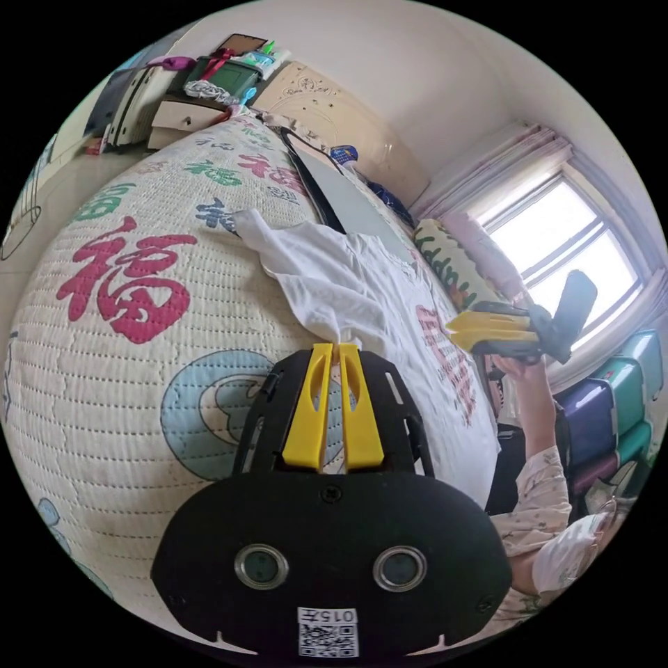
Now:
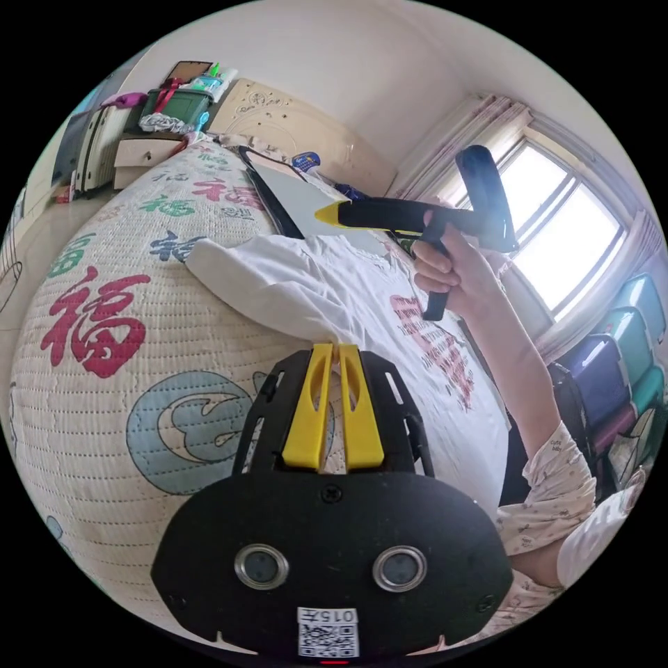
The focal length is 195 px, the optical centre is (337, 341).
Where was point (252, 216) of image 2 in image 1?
[297, 200]
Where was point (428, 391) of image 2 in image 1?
[440, 402]
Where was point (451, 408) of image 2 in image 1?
[456, 421]
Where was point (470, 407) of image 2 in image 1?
[470, 424]
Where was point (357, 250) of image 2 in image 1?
[389, 254]
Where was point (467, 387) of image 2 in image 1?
[470, 404]
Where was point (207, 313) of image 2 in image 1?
[256, 291]
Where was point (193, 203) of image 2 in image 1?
[239, 175]
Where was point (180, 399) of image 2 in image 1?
[225, 377]
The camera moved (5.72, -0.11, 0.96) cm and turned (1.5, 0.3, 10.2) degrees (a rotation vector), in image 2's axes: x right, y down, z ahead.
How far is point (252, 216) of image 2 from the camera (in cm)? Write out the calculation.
Same point in image 1: (297, 200)
Lens distortion: too large to triangulate
Depth by eye: about 42.9 cm
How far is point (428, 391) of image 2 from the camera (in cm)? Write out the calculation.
Same point in image 1: (440, 402)
Lens distortion: too large to triangulate
Depth by eye: about 36.7 cm
